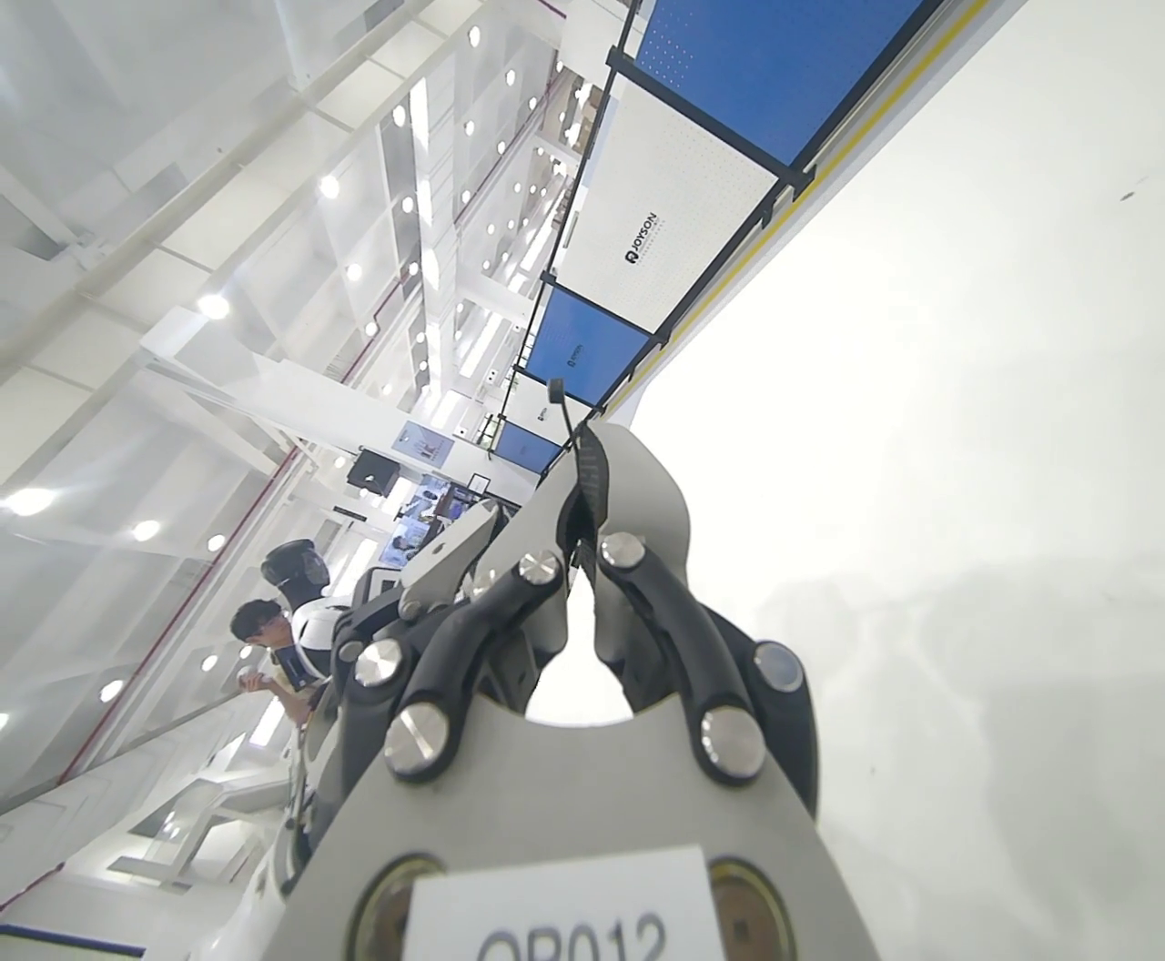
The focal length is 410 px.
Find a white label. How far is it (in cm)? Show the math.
Pixel: (644, 905)
Edges: (411, 903), (712, 903)
Size in pixels = 712 - 411 = 301 px
Physical size ≈ 3.5 cm
Depth = focal length · physical size / size in pixels = 410 · 3.5 / 301 = 4.8 cm
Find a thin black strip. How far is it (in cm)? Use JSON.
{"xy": [616, 58], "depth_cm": 187.6}
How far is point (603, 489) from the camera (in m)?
0.107
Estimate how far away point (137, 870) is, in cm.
373.1
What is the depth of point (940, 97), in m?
0.291
